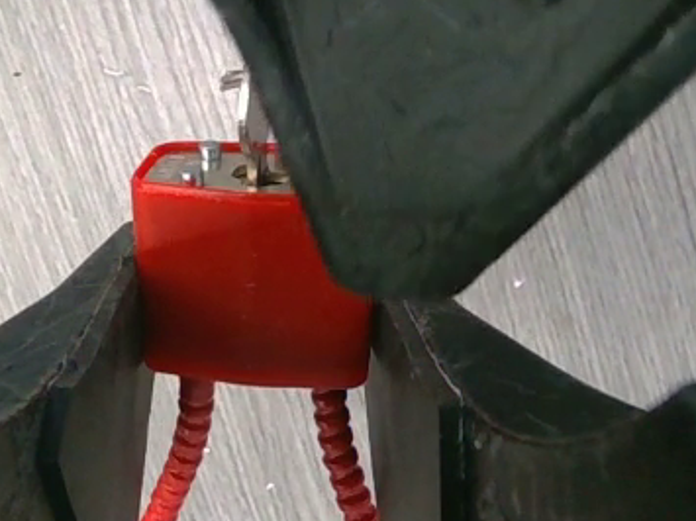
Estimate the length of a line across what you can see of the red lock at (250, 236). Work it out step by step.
True span ≈ 3.3 cm
Edge pixels: (250, 155), (250, 384)
Span in pixels = 384 − 155 = 229 px
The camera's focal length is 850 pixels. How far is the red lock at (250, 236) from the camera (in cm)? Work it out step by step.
Depth = focal length × true span ÷ span in pixels = 850 × 3.3 ÷ 229 = 12.2 cm
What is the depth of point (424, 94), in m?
0.068
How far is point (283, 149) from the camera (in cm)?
7.6
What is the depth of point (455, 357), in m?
0.090
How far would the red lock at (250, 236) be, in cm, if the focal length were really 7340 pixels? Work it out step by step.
Depth = focal length × true span ÷ span in pixels = 7340 × 3.3 ÷ 229 = 105.8 cm
